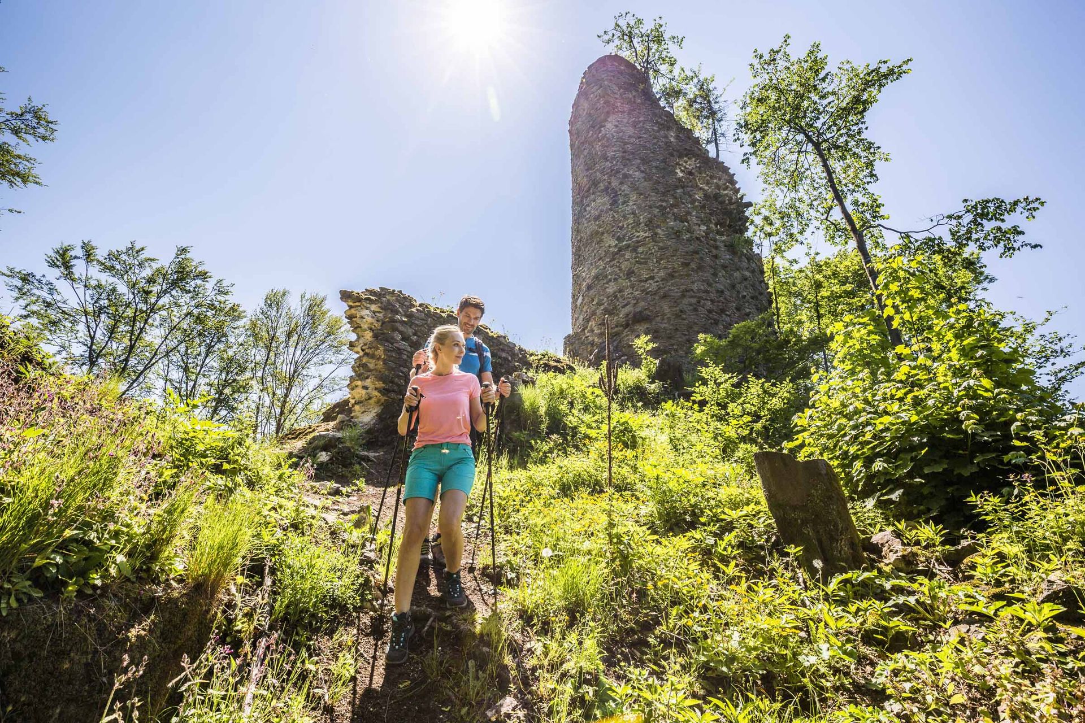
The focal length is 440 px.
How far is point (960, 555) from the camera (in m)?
2.812
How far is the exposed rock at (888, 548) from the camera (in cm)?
299.0
